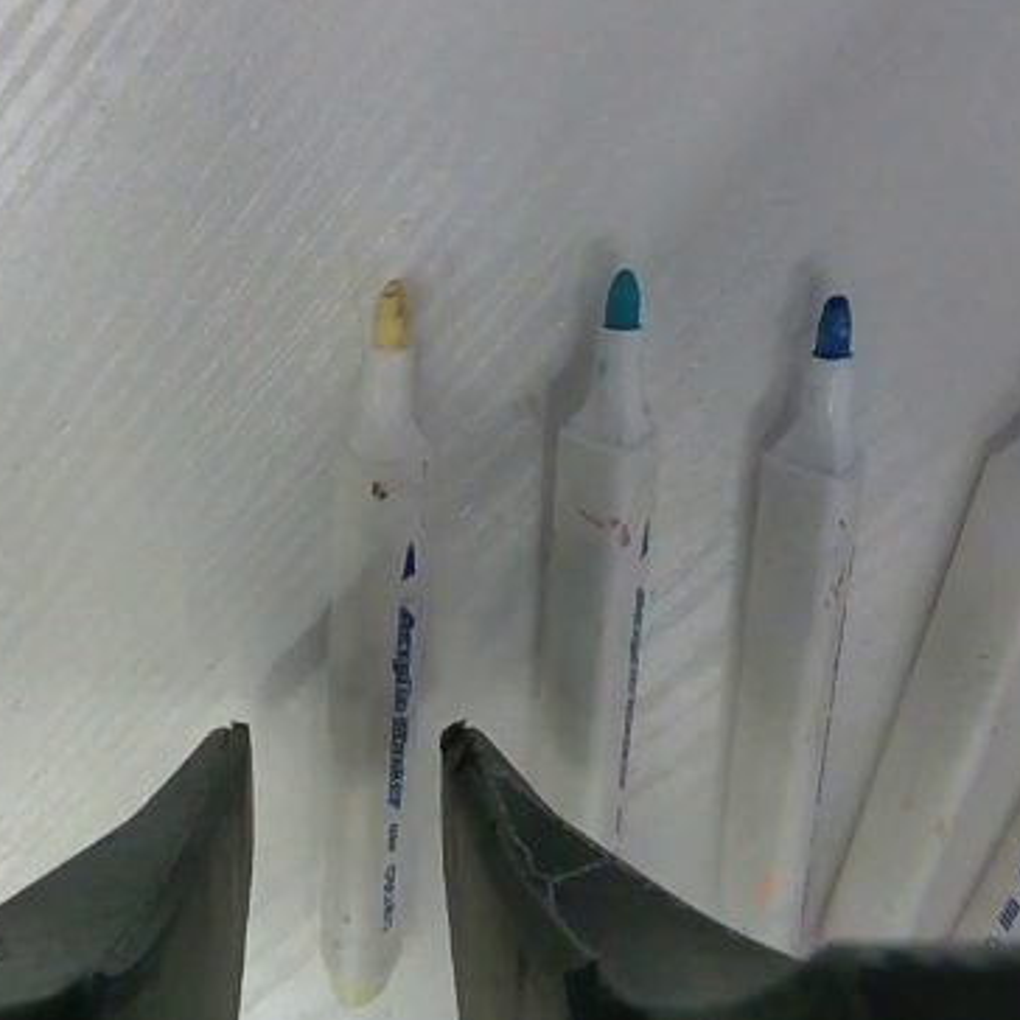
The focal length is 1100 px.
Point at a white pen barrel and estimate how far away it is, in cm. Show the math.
Location: (800, 564)
Edges: (738, 697), (827, 708)
Size in the image = sqrt((827 - 738)^2 + (708 - 697)^2) = 90 px
Real size: about 1.2 cm
Depth = focal length * real size / size in the image = 1100 * 1.2 / 90 = 14.7 cm
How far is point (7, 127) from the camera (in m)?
0.124
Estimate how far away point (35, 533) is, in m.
0.148
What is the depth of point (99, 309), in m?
0.133
